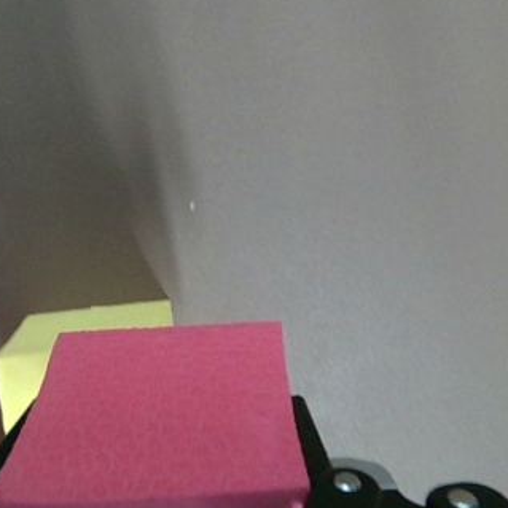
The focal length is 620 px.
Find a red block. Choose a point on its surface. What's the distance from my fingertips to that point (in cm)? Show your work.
Where the fingertips would meet: at (168, 419), depth ≈ 16.4 cm
Red block: at (158, 462), depth ≈ 11.8 cm
Ahead = object depth - fingertip depth = 11.8 - 16.4 = -4.6 cm
Right of the fingertips ≈ 0.1 cm
Down from the fingertips ≈ -0.8 cm
Total distance = √(ahead² + right² + down²) = √((-4.6)² + 0.1² + (-0.8)²) = 4.7 cm
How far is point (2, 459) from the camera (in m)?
0.124
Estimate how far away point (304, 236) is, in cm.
28.2
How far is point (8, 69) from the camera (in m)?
0.266
